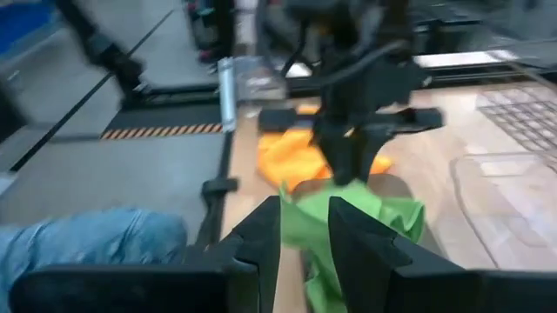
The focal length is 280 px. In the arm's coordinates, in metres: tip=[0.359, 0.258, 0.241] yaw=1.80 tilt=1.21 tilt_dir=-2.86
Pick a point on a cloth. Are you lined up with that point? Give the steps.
Cloth: at (291, 160)
Spot straight below the gripper: below the image
Error right in the image ≈ -0.023 m
Error up in the image ≈ 0.273 m
Image right, in the arm's axes = (cos(yaw), sin(yaw)) = (cos(1.80), sin(1.80)) = (-0.227, 0.974)
Image up, in the arm's axes = (-sin(yaw), cos(yaw)) = (-0.974, -0.227)
Move = error right × image right + error up × image up = -0.023 × (-0.227, 0.974) + 0.273 × (-0.974, -0.227) = (-0.261, -0.084) m
Target = tip + move = (0.359, 0.258) + (-0.261, -0.084) = (0.098, 0.174) m
Distance to move = √((-0.261)² + (-0.084)²) = 0.274 m
Lined up (within 0.02 m)? 0.274 ≥ 0.02, so no
